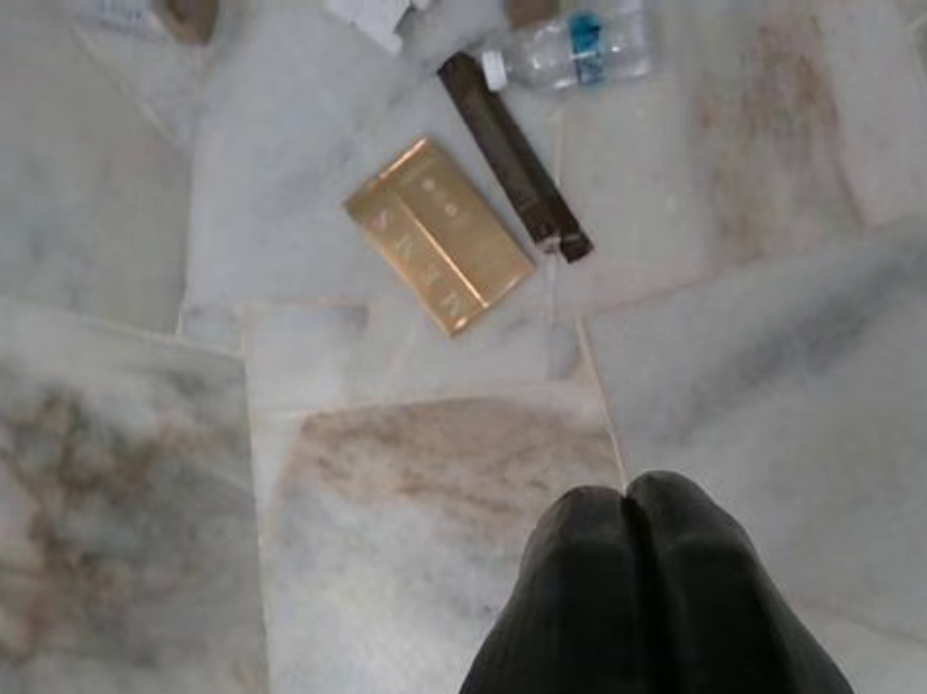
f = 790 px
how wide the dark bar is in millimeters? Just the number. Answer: 37
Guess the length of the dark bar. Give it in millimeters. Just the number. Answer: 183
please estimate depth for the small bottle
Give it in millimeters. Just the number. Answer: 609
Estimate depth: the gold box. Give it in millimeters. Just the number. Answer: 635
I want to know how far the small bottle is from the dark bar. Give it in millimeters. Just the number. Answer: 102
